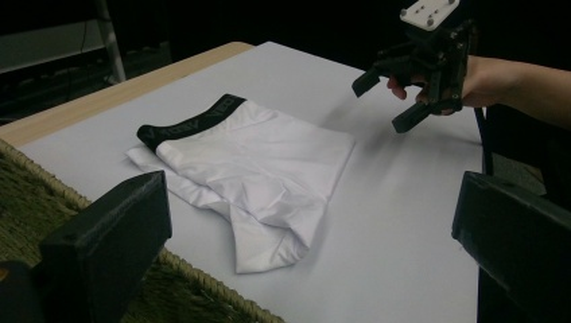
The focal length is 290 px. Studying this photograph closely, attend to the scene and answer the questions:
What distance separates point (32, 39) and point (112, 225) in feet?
5.99

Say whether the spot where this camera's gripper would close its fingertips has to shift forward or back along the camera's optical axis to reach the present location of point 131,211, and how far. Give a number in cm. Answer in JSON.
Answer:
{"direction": "back", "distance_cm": 4.5}

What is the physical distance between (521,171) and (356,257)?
5.510 feet

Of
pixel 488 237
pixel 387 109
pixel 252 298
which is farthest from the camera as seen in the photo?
pixel 387 109

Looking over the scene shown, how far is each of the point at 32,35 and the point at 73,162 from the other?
149.3 cm

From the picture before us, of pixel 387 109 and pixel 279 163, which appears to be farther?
pixel 387 109

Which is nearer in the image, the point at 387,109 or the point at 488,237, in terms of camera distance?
the point at 488,237

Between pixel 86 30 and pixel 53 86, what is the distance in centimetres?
43.3

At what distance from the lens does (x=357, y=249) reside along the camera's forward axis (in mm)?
289

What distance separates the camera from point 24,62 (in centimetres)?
137.3

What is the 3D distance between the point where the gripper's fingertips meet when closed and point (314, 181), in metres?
0.23

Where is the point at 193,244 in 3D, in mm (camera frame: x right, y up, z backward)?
(-87, -77, -274)

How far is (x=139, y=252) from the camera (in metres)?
0.07

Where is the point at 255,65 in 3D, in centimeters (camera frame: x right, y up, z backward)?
(-6.3, 20.0, -60.6)

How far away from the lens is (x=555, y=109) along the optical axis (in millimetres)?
379

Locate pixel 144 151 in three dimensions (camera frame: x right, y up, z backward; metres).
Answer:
(-0.174, 0.013, -0.360)

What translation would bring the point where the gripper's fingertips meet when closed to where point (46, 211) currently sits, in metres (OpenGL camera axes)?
(-0.159, -0.024, -0.068)

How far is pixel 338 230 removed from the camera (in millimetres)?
304

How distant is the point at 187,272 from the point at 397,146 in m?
0.38

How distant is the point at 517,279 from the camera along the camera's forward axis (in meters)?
0.07

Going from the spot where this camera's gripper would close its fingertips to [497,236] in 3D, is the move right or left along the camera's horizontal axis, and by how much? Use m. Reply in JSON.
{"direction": "right", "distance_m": 0.045}

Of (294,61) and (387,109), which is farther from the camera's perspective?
(294,61)

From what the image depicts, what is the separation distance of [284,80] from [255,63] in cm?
9.0

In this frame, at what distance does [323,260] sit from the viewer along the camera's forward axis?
0.28m

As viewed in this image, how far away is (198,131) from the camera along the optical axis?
15.36 inches

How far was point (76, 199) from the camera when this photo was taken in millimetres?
145

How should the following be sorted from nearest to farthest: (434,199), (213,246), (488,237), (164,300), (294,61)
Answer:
(488,237), (164,300), (213,246), (434,199), (294,61)
